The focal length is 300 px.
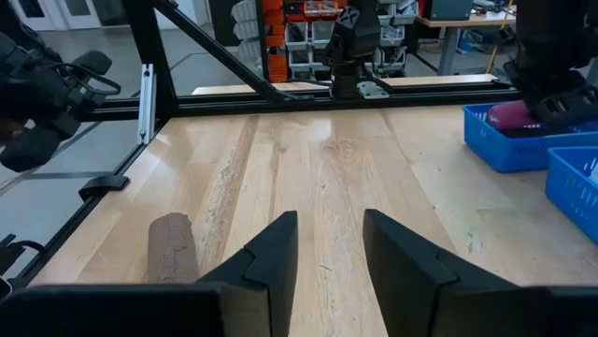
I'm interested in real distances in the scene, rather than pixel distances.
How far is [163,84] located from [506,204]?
1.959ft

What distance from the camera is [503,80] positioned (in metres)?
0.638

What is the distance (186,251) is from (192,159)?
240mm

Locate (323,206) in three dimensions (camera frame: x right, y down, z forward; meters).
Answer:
(0.028, 0.045, 0.366)

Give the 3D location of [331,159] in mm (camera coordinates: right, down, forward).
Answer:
(46, -14, 452)

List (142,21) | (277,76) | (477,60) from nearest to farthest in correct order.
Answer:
(142,21) → (277,76) → (477,60)

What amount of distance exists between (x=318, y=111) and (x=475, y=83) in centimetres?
34.8

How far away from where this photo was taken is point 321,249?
0.309m

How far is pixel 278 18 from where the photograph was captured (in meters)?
2.431

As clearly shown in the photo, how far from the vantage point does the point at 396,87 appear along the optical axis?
63.9cm

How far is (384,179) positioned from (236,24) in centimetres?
255.4

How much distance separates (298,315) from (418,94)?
51.5cm

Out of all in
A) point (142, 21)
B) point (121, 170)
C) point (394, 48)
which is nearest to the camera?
point (121, 170)

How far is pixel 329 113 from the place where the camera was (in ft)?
1.944

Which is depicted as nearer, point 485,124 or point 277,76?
point 485,124

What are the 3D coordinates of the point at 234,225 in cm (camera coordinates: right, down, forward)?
(-7.6, 6.4, 34.5)

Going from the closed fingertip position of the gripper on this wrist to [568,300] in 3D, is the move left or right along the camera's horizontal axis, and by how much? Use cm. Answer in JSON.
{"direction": "right", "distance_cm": 2.0}

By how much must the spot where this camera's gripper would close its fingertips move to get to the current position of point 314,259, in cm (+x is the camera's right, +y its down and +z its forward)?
(0.3, 7.2, 19.0)

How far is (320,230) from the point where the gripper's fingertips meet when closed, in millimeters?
228

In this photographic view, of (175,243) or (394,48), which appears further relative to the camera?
(394,48)

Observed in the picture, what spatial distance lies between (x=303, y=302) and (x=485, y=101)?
1.831ft

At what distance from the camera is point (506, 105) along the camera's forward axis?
42.3 centimetres

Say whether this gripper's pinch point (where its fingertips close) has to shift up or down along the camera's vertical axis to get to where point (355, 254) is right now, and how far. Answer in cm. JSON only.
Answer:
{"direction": "down", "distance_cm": 6.7}

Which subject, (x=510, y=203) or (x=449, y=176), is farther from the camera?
(x=449, y=176)

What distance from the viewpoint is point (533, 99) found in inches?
14.08

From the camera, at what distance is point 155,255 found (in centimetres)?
26.3

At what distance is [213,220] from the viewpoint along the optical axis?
1.156 ft
